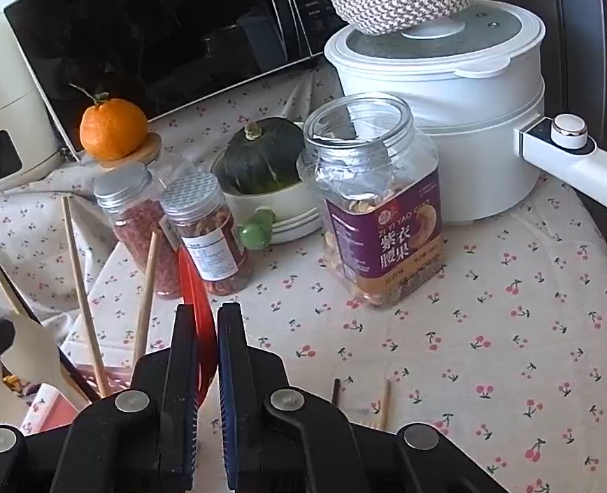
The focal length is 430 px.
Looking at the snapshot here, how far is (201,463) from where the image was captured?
0.996ft

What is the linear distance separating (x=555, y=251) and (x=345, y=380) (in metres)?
0.237

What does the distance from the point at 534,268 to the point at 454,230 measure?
0.098 m

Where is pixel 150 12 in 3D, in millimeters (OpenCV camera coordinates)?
(-187, -303, 472)

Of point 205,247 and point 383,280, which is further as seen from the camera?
point 205,247

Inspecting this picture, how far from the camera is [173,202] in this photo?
1.240 feet

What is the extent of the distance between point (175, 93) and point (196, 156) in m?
0.111

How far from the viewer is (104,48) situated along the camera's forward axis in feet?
1.558

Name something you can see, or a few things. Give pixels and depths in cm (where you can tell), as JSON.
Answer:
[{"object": "pink basket", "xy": [96, 377]}, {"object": "long red spoon", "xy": [191, 282], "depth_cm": 12.9}]

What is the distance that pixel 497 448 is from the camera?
0.261 meters

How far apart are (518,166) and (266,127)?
27.2cm

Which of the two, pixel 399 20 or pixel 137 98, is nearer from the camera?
pixel 399 20

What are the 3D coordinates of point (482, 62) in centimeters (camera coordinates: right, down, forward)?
(14.8, -13.8, 29.8)

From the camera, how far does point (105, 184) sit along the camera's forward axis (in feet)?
1.229

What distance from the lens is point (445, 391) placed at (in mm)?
309

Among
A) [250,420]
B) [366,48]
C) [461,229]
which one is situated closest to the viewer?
[250,420]

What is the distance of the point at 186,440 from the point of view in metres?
0.073

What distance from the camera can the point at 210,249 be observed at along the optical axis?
0.400 m
